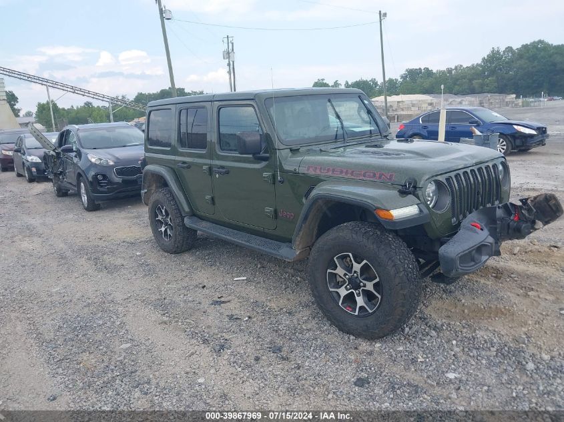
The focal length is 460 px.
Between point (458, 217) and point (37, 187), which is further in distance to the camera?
point (37, 187)

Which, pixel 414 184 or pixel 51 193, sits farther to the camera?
pixel 51 193

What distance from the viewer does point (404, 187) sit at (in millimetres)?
3375

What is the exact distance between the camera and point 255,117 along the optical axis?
4.50m

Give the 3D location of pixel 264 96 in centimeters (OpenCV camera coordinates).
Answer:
(-17, -113, 453)

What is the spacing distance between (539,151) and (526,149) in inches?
37.4

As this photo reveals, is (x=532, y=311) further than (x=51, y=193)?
No

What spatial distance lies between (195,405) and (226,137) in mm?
2768

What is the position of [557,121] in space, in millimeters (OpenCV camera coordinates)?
(15719, -5138, 26266)

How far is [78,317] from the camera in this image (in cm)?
449

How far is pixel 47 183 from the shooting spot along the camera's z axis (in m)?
14.3

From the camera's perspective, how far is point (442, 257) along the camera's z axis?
3201 mm

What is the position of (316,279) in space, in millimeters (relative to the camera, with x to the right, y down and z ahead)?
(291, 571, 3863)

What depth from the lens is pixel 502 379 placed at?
3096mm

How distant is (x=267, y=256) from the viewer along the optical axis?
5.82m

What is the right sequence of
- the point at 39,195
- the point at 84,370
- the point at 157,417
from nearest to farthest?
1. the point at 157,417
2. the point at 84,370
3. the point at 39,195

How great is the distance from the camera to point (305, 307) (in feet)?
14.4

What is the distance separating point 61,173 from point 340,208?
28.9 feet

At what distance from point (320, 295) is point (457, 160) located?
1.57 m

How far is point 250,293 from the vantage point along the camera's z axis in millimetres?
4816

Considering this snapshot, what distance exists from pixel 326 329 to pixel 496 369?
1331mm

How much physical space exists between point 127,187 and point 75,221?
1.14 m

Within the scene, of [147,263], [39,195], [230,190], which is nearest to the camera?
[230,190]
